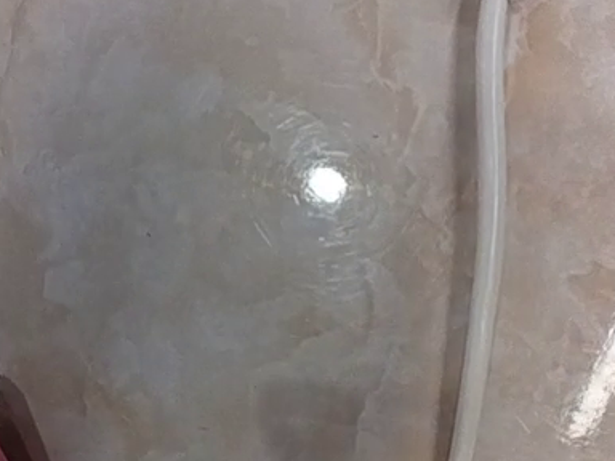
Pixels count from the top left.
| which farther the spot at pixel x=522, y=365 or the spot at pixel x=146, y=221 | The spot at pixel x=146, y=221 |
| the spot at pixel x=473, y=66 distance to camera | 151 mm |
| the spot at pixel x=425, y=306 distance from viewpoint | 158 mm |
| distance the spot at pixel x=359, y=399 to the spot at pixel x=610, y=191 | 96 mm |
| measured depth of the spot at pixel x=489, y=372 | 155 mm |
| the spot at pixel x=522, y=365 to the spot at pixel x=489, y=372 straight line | 10 mm |
